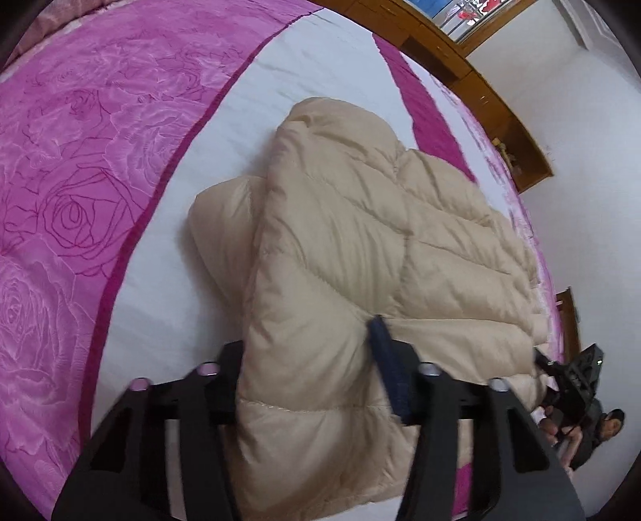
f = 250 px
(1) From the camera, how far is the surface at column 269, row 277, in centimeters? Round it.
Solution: 10 centimeters.
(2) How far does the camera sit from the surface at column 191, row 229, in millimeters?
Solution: 125 millimeters.
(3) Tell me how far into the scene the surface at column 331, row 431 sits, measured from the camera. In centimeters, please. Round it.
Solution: 8 centimeters.
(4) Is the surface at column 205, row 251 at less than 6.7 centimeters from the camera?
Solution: No.
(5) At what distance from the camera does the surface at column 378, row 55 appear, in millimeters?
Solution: 551 millimeters.
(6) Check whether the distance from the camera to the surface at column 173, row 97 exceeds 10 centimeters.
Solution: Yes.
